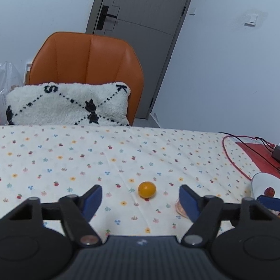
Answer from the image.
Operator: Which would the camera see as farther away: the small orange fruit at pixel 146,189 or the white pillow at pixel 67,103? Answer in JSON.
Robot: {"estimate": "white pillow"}
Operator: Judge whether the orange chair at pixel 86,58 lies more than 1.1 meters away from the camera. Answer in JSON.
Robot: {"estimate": false}
